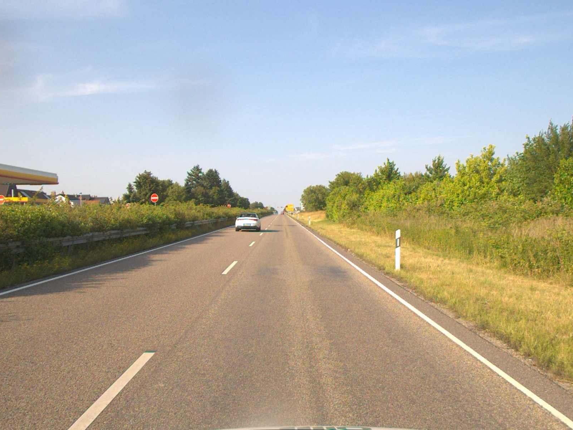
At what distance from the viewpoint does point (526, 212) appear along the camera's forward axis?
91.5 ft

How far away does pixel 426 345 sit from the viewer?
679 centimetres

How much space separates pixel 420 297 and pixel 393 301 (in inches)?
33.0

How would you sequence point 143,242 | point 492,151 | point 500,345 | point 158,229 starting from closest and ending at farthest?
1. point 500,345
2. point 143,242
3. point 158,229
4. point 492,151

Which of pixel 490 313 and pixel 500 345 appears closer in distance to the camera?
pixel 500 345

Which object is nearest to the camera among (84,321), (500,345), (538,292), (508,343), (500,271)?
(500,345)

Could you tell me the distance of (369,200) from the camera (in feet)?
192

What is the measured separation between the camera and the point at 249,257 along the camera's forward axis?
1979 centimetres

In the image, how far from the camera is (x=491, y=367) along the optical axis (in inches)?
229

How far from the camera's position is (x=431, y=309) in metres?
9.14

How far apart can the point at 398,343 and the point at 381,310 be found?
2.34m

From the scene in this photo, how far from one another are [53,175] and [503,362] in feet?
203

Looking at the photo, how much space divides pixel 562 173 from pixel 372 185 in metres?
28.0

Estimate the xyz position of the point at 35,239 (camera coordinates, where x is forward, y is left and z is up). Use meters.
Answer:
(14.23, 6.14, -0.56)

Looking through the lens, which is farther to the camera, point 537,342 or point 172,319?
point 172,319

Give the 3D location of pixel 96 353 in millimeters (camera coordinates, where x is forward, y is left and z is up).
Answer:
(6315, 2064, -1434)

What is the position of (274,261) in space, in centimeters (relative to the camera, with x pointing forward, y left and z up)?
(1850, 39, -140)

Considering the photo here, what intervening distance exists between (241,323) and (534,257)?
1101cm

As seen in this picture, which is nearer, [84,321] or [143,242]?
[84,321]

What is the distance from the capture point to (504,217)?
96.9ft

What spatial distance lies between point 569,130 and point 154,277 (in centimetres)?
2955

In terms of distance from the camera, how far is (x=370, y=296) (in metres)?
10.8

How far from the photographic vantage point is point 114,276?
45.1 ft
